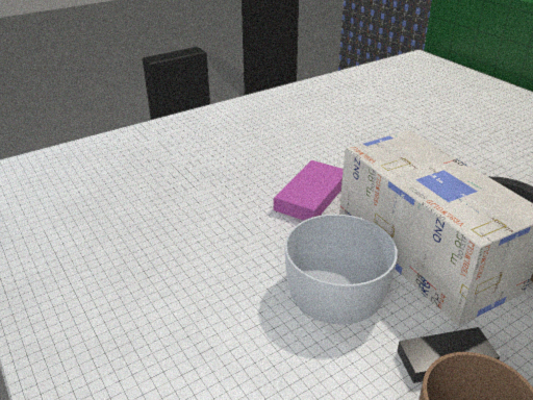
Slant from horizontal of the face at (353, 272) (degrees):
0 deg
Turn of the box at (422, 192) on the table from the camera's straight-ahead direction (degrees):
28 deg
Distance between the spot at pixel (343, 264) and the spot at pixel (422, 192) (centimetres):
11.3 cm
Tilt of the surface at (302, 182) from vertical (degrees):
90 deg
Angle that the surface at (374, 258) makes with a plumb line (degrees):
9 deg
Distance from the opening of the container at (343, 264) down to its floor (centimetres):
5.0 cm
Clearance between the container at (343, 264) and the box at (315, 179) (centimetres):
5.8 cm
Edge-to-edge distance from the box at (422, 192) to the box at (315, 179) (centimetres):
2.1 cm
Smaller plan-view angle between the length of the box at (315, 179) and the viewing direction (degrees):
30 deg
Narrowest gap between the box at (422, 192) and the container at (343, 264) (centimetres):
1.7 cm
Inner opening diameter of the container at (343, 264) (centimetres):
10.1 cm
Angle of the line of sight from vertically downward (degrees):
55 deg
